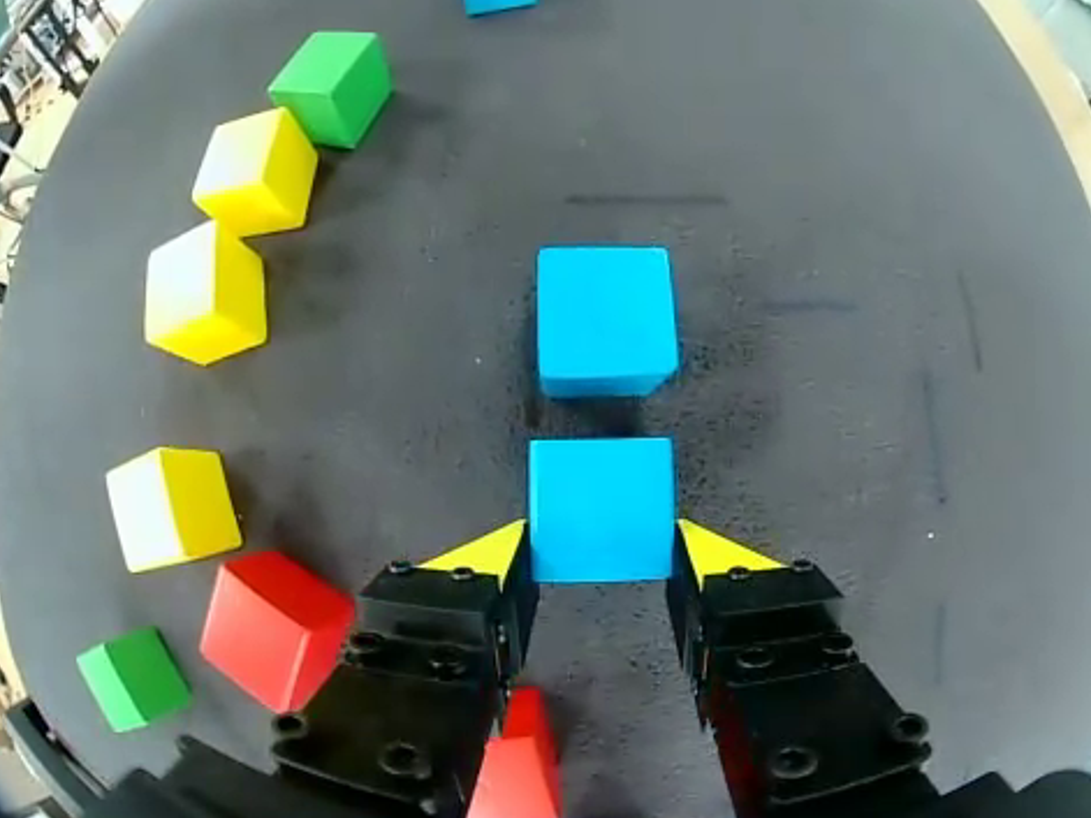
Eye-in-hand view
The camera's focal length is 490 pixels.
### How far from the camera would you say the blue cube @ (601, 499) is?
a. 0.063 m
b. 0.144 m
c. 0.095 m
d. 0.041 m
c.

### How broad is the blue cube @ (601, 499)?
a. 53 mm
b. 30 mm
b.

